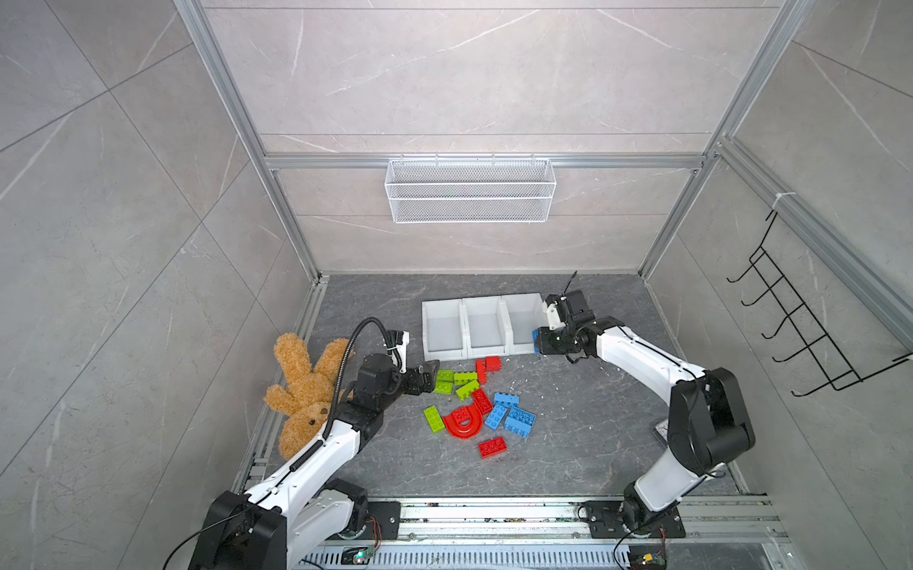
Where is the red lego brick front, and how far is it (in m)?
(496, 445), 0.835 m
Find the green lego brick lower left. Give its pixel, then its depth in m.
(441, 387), 0.945 m
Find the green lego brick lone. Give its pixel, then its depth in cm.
(434, 420), 87.6 cm
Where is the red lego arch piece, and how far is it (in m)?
(464, 424), 0.887 m
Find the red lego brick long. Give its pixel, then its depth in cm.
(481, 369), 96.5 cm
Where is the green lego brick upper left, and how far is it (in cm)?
(448, 375), 97.5 cm
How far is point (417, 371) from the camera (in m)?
0.743
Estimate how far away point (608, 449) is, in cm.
85.0
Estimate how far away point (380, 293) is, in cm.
118.4
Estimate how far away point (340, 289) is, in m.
1.191
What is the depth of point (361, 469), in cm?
82.3
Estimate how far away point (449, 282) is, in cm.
120.5
